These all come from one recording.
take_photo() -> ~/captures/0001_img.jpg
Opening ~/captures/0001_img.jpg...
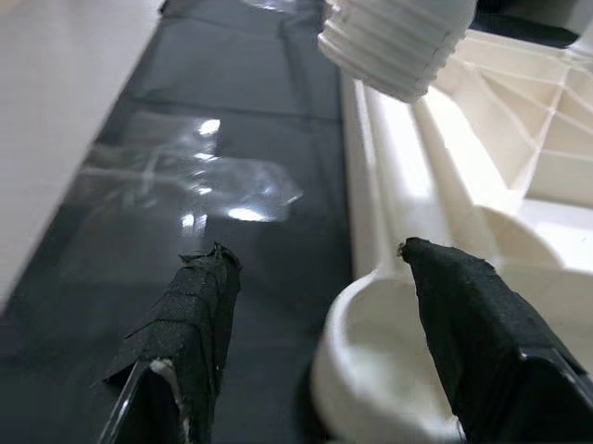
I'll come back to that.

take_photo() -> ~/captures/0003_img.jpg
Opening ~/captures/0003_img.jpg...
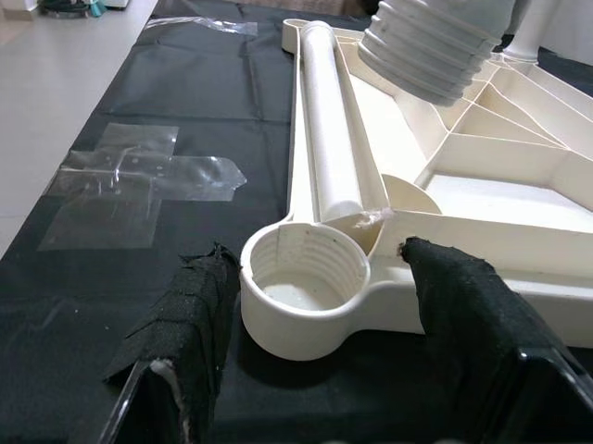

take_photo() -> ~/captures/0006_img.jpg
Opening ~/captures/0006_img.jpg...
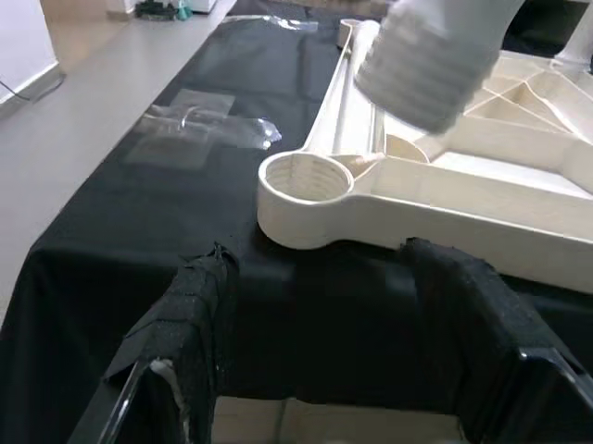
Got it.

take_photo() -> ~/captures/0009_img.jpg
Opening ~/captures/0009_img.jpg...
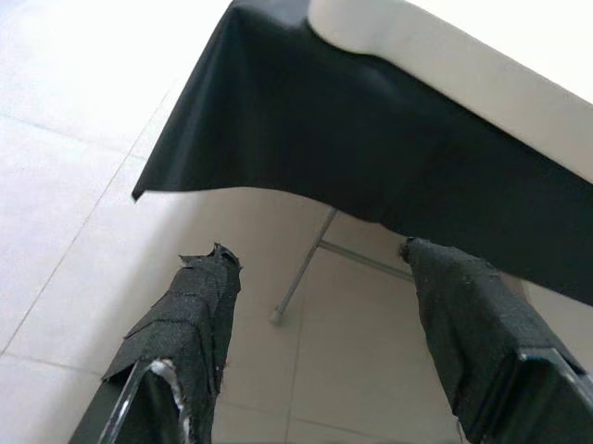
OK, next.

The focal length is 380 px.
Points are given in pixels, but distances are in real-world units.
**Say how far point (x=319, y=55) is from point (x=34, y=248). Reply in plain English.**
Straight-line distance, point (x=319, y=55) to point (x=34, y=248): 83.5 centimetres.

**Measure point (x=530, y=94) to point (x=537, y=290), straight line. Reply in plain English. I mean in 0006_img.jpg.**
The direct distance between point (x=530, y=94) and point (x=537, y=290) works out to 30.6 centimetres.

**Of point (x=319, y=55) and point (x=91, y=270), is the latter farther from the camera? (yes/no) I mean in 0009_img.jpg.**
yes

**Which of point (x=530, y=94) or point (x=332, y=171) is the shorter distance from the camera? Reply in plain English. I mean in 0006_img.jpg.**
Of point (x=530, y=94) and point (x=332, y=171), the shallower in depth is point (x=332, y=171).

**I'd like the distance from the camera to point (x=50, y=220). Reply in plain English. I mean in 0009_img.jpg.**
The range from the camera to point (x=50, y=220) is 84.0 centimetres.

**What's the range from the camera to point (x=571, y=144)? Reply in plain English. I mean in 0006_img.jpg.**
Along the camera's viewing axis, point (x=571, y=144) is 30.4 centimetres out.

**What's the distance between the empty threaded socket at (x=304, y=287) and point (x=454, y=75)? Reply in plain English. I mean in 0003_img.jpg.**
From the empty threaded socket at (x=304, y=287) to point (x=454, y=75) it is 10.8 centimetres.

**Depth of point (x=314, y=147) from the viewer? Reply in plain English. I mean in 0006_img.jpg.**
From where the picture was taken, point (x=314, y=147) is about 26.7 centimetres away.

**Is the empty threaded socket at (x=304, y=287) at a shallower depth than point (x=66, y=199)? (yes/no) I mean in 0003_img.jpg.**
yes

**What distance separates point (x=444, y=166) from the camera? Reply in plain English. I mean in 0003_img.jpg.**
The depth of point (x=444, y=166) is 26.9 centimetres.

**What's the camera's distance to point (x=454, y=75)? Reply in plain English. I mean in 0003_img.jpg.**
From the lens, point (x=454, y=75) is about 14.7 centimetres away.

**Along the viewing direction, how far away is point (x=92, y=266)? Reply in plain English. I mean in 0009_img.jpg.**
Looking through the camera, point (x=92, y=266) is about 81.6 centimetres away.

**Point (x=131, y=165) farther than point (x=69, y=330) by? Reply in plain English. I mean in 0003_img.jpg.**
Taking point (x=69, y=330) as the reference, point (x=131, y=165) is farther away by 9.3 centimetres.

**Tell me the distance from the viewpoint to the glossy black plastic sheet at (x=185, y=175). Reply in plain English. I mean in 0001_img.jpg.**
The glossy black plastic sheet at (x=185, y=175) sits 20.7 centimetres from the camera.

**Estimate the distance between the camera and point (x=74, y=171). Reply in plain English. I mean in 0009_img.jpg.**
The camera is separated from point (x=74, y=171) by 92.3 centimetres.

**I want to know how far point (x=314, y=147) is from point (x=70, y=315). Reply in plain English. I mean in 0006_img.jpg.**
Point (x=314, y=147) and point (x=70, y=315) sit about 18.1 centimetres from each other.

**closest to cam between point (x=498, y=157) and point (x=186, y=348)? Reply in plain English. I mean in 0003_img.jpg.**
Depth-wise, of point (x=498, y=157) and point (x=186, y=348), the nearer is point (x=186, y=348).

